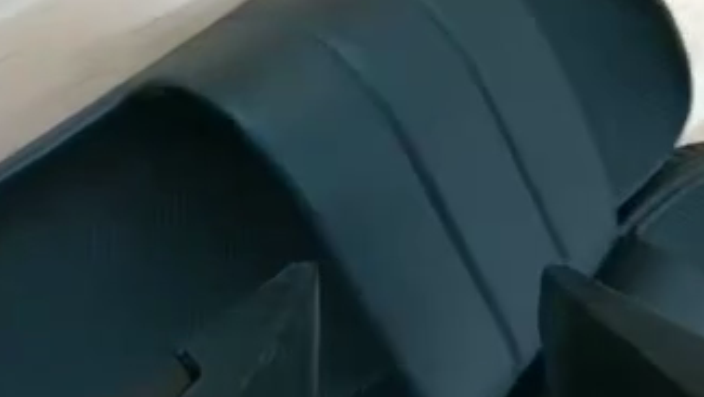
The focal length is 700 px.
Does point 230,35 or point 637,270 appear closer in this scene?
point 230,35

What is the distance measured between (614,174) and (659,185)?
0.021m

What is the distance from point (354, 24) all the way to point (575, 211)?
6.6 centimetres

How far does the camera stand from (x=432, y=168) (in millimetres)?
131

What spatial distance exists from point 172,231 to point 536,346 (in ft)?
0.275

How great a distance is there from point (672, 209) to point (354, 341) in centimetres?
11.8

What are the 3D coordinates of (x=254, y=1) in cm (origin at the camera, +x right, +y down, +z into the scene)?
(-2.0, -4.0, 14.1)

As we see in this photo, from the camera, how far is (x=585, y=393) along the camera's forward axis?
88 millimetres

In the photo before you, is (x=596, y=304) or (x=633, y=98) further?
(x=633, y=98)

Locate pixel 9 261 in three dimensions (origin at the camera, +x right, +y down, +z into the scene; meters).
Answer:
(-0.072, 0.013, 0.150)

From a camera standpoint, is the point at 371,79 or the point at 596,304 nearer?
the point at 596,304

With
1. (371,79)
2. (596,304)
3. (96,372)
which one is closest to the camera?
(596,304)

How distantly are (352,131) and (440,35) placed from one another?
0.094 feet

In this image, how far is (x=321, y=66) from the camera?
0.400 feet

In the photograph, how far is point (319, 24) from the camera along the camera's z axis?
126 millimetres

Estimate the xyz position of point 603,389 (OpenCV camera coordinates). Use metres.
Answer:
(0.030, 0.022, 0.083)

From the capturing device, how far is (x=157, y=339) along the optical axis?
16.4 cm

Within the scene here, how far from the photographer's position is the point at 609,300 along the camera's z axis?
0.295 feet

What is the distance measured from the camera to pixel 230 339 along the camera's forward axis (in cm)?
7.9

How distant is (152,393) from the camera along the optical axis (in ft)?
0.220

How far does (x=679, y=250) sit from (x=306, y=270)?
0.152 metres

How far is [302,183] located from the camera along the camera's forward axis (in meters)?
0.117

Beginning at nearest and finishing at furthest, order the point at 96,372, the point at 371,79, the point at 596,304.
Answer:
the point at 596,304 → the point at 371,79 → the point at 96,372
